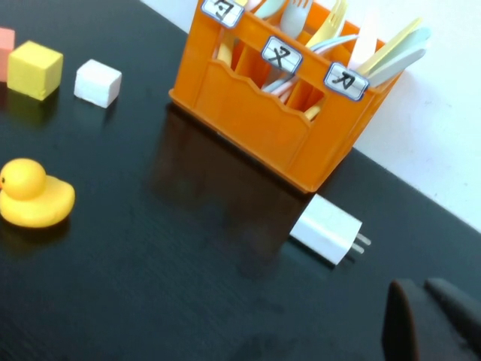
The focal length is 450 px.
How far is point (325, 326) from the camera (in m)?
0.36
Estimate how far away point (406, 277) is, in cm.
44.2
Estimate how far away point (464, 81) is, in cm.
49.8
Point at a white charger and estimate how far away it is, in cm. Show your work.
Pixel: (328, 229)
Opposite edges: (316, 256), (345, 212)
Span in pixels = √((345 - 316)² + (256 - 212)²) = 53 px
True span ≈ 5.0 cm
Depth = focal length × true span / span in pixels = 450 × 5.0 / 53 = 42.5 cm
